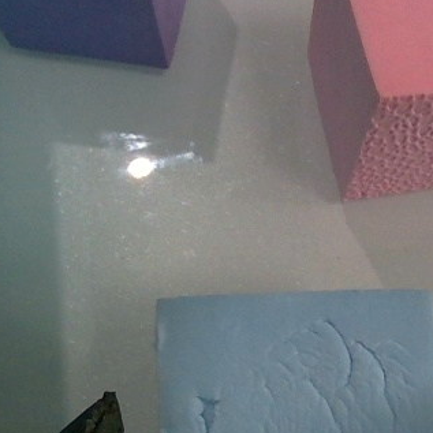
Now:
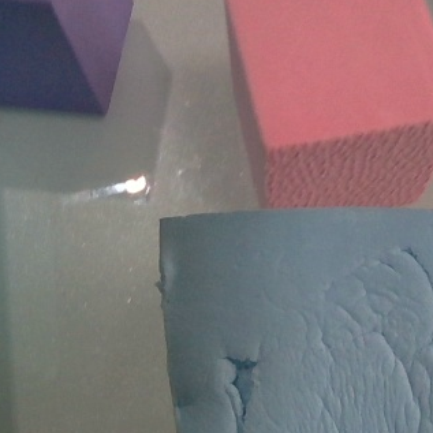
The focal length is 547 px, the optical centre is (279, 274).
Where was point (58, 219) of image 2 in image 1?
[113, 178]
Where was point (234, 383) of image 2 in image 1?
moved
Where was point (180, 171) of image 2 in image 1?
[246, 134]
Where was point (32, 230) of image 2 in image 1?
[85, 188]
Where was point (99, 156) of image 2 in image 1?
[158, 113]
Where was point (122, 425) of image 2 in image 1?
hidden
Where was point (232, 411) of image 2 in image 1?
moved
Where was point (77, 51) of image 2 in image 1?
out of view
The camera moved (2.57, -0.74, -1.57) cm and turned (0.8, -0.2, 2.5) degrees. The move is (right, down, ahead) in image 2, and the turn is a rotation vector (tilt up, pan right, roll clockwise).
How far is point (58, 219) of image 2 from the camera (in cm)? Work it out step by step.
Match in image 1: (113, 178)
Lens distortion: small
With the camera's turn undone = (113, 178) rotated by (-0.8, 0.2, -2.5) degrees = (112, 193)
Parallax in x = 112 − 58 = 54 px
Pixels from centre = 112 − 279 = -167 px
Depth = (focal length × move right − pixels from centre × move ahead) ÷ parallax = (547 × 2.57 − (-167) × (-1.57)) ÷ 54 = (1405.79 − 262.19) ÷ 54 = 1143.6 ÷ 54 = 21.2 cm
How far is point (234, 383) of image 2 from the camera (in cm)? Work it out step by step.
Match in image 1: it moved, so can't triangulate
Depth by eye ≈ 6.9 cm
